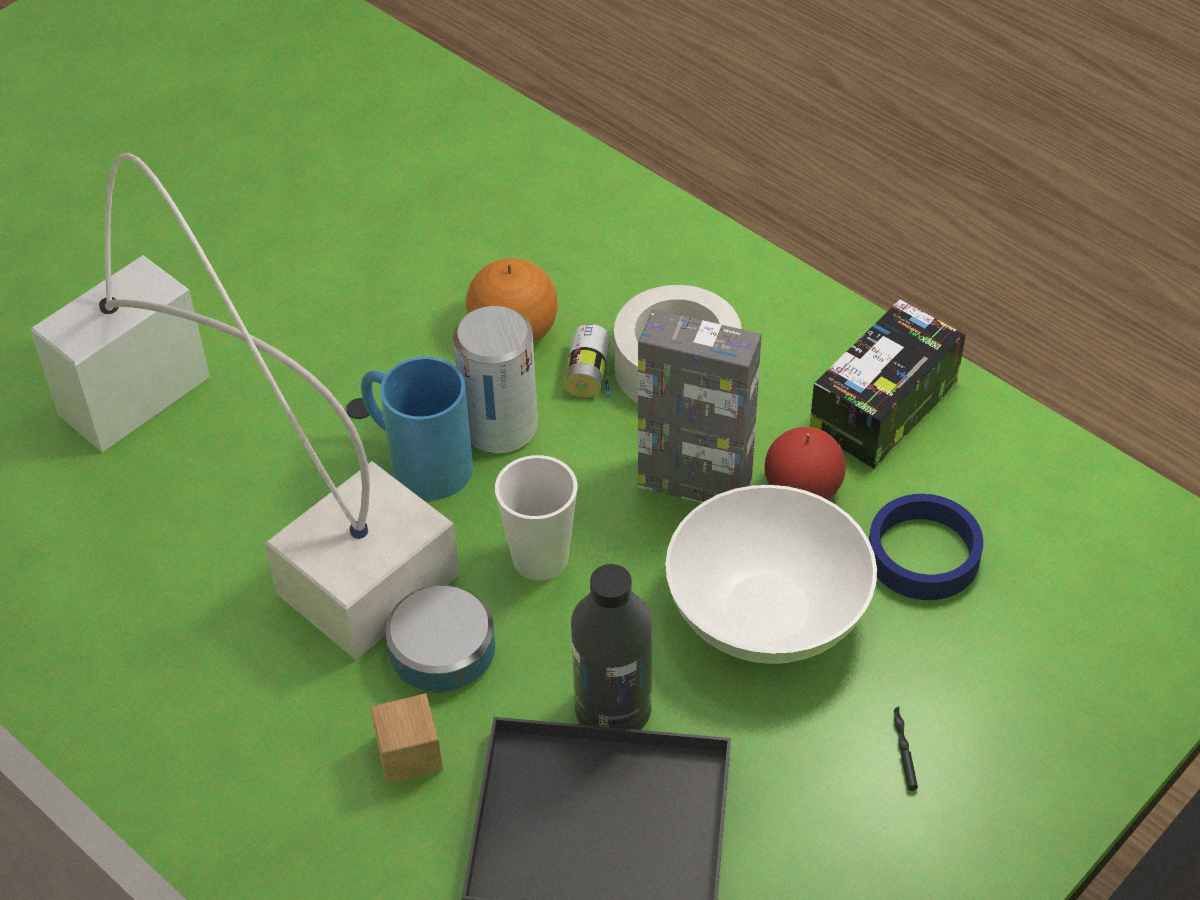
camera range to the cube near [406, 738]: 1.50 m
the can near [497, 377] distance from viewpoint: 1.65 m
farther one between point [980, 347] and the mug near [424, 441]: point [980, 347]
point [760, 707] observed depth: 1.56 m
